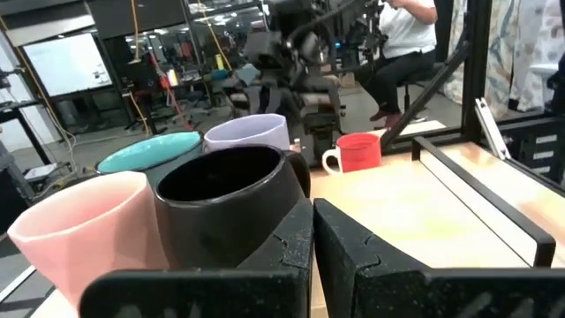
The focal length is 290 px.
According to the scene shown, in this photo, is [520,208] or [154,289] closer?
[154,289]

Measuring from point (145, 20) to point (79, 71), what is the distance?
1.425 meters

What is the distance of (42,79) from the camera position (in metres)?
4.582

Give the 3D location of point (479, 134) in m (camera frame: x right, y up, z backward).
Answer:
(0.483, 0.066, -0.702)

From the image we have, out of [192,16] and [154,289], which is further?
[192,16]

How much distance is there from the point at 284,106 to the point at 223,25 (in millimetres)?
4566

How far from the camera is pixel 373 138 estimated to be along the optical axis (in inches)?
22.99

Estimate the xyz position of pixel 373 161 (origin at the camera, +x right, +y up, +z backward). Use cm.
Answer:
(18.0, 0.0, -58.1)

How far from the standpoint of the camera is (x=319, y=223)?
0.088 meters

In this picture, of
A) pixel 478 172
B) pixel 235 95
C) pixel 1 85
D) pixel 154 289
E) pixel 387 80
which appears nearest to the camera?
pixel 154 289

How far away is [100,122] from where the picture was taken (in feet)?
16.186

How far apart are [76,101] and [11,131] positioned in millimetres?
1318

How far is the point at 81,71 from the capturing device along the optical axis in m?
4.612

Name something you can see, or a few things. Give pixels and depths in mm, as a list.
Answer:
- black mug [225, 203]: 150 mm

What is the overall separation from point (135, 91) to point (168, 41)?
95.2cm

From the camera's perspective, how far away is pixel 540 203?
47.3 centimetres

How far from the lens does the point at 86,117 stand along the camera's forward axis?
4.885 meters

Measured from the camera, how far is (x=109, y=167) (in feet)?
0.938
